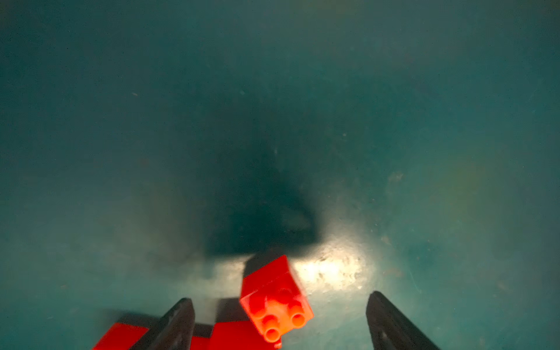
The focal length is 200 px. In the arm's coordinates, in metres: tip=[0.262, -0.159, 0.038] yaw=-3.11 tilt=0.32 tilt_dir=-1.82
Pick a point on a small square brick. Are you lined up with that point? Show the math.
Small square brick: pixel (276, 302)
Spot straight below the gripper: (273, 277)
Error right in the picture ≈ 0.001 m
Error up in the picture ≈ -0.012 m
Picture right, in the arm's axes = (cos(yaw), sin(yaw)) = (cos(-3.11), sin(-3.11)) = (-1.000, -0.032)
Picture up, in the arm's axes = (-sin(yaw), cos(yaw)) = (0.032, -1.000)
Move = error right * picture right + error up * picture up = 0.001 * (-1.000, -0.032) + (-0.012) * (0.032, -1.000) = (-0.001, 0.012) m
Goal = tip + move = (0.262, -0.159) + (-0.001, 0.012) = (0.261, -0.147) m
Distance to move = sqrt((-0.001)^2 + 0.012^2) = 0.012 m
Lined up (within 0.02 m)? 0.012 < 0.02, so yes
